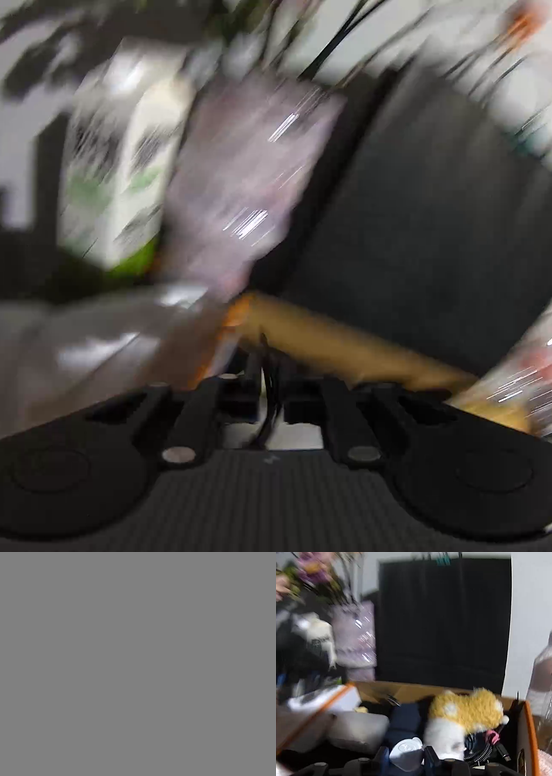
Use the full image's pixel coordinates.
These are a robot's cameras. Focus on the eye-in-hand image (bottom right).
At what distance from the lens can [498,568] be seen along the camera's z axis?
0.266m

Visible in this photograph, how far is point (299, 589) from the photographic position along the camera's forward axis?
385mm

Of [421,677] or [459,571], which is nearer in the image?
[459,571]

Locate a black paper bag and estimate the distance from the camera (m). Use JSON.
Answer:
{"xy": [443, 618], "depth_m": 0.342}

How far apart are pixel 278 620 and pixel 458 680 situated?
797 mm

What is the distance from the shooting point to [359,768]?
0.077 metres

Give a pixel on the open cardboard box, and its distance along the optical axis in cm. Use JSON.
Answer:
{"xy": [527, 731], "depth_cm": 22.5}

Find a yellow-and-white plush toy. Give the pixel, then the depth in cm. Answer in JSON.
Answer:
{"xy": [467, 709], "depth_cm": 24.6}

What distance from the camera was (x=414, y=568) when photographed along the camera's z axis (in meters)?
0.342

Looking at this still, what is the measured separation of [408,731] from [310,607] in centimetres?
57.2

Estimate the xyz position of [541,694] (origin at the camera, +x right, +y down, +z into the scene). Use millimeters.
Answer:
(299, 56, 395)

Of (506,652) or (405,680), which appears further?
(405,680)

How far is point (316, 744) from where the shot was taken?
0.277 meters

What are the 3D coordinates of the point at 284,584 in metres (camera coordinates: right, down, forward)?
(-0.273, -0.190, 0.346)

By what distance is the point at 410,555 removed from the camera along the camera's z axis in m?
0.417

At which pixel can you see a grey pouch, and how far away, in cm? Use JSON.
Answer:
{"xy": [357, 731], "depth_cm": 27.9}

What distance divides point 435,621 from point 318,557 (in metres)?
0.244

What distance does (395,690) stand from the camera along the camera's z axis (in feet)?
1.163

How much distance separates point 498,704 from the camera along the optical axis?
9.73 inches

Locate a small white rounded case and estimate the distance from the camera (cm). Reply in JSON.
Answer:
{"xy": [406, 752], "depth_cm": 12.0}

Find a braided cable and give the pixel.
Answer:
(481, 752)

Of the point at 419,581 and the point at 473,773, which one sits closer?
the point at 473,773

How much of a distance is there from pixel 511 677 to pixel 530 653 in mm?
72
